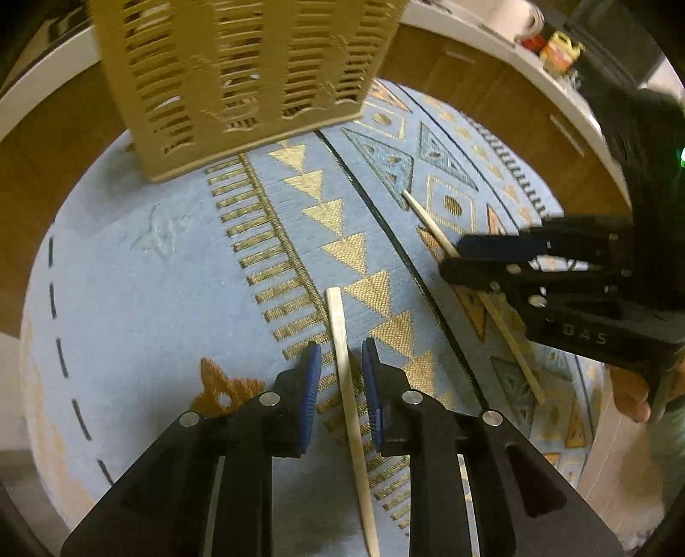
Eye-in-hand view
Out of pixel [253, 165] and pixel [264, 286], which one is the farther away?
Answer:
pixel [253, 165]
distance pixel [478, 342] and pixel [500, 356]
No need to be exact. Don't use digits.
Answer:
twenty-four millimetres
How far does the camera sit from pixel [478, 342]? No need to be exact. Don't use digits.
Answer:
one hundred fifty-three millimetres
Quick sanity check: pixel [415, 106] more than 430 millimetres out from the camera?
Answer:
nope
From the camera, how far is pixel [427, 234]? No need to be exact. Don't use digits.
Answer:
one hundred sixty-nine millimetres
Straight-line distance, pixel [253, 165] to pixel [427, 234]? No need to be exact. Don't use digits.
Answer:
one hundred twenty-six millimetres
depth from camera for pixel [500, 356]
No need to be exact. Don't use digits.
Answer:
one hundred fifty-four millimetres
